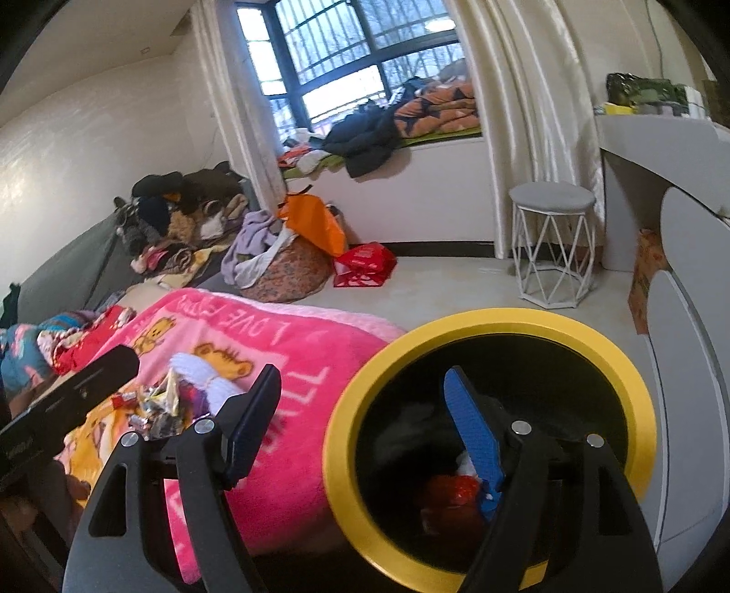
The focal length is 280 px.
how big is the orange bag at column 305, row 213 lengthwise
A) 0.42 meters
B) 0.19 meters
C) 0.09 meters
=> A) 0.42 meters
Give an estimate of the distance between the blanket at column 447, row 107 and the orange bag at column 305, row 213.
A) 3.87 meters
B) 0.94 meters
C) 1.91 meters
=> B) 0.94 meters
